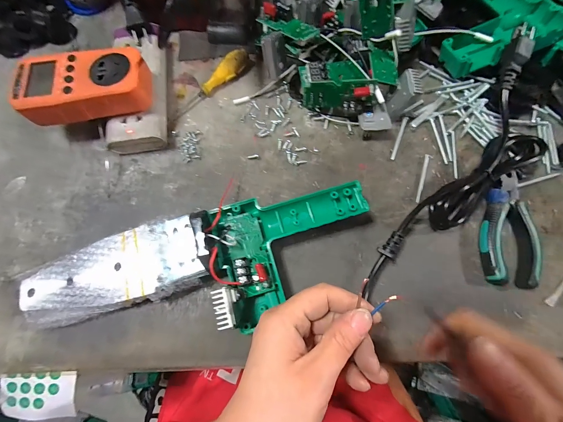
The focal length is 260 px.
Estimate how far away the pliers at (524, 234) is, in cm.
26.6
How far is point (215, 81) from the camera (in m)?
0.315
